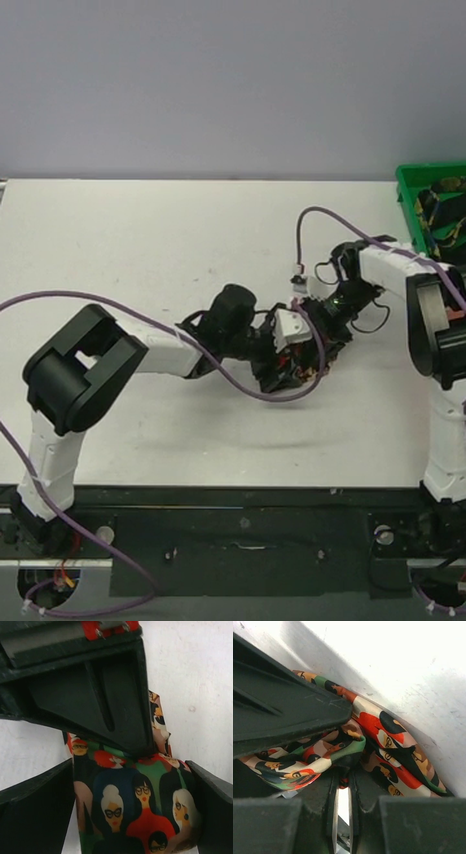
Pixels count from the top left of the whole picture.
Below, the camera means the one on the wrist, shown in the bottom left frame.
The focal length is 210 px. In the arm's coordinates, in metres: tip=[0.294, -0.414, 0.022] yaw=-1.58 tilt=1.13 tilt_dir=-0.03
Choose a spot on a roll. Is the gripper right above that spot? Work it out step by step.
Roll: pixel (137, 810)
Where the gripper would land: (131, 765)
Gap right in the picture ≈ 0.004 m
Gap up in the picture ≈ -0.028 m
Picture right, in the arm's axes = (cos(yaw), sin(yaw)) = (cos(-1.58), sin(-1.58)) = (-0.009, -1.000)
Picture up, in the arm's axes = (-sin(yaw), cos(yaw)) = (1.000, -0.009)
Move = gap right × picture right + gap up × picture up = 0.004 × (-0.009, -1.000) + (-0.028) × (1.000, -0.009) = (-0.028, -0.004) m
New position = tip + move = (0.294, -0.414) + (-0.028, -0.004) = (0.266, -0.418) m
Length of the move = √((-0.028)² + (-0.004)²) = 0.028 m
Lined up (within 0.02 m)? 0.028 ≥ 0.02, so no
